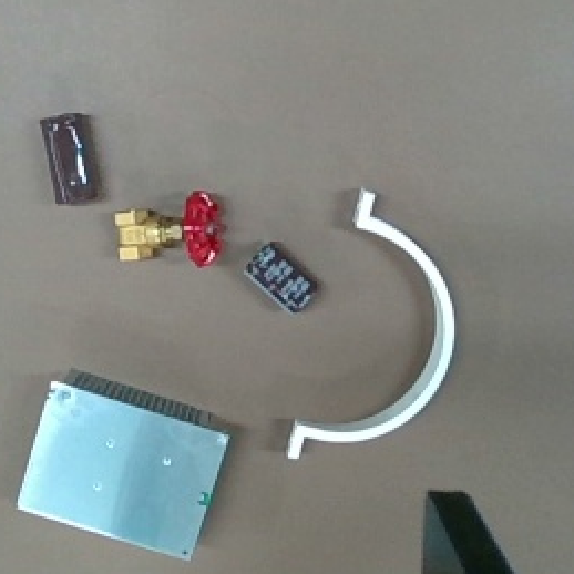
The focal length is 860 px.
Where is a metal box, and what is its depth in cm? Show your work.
Pixel: (125, 459)
Endpoints: (35, 436), (213, 490)
Apparent span = sqrt((213 - 35)^2 + (490 - 436)^2) = 186 px
Real span: about 13.1 cm
Distance = focal length * real span / apparent span = 860 * 13.1 / 186 = 60.6 cm
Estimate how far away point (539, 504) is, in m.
0.636
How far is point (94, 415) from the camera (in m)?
0.600
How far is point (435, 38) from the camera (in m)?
0.605
